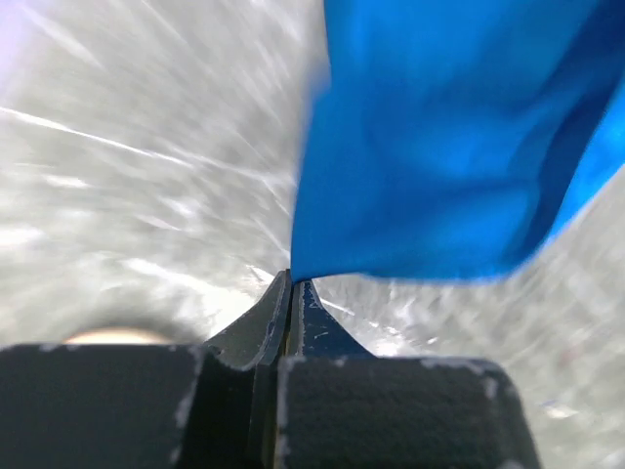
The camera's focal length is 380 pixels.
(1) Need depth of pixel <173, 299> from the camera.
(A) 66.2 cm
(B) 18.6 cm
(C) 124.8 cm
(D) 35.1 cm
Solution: D
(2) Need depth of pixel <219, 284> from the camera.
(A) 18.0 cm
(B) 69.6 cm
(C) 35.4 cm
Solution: C
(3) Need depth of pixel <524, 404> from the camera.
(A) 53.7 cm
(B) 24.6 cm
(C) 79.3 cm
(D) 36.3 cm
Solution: D
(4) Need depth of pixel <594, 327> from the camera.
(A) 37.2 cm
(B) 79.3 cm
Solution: A
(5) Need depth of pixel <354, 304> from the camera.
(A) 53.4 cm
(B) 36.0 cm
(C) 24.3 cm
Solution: B
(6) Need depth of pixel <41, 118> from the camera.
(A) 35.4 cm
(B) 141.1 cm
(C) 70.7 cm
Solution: A
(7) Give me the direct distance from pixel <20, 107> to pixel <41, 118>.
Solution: 2.1 cm
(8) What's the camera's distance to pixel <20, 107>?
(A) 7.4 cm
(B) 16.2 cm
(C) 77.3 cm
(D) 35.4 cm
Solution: D
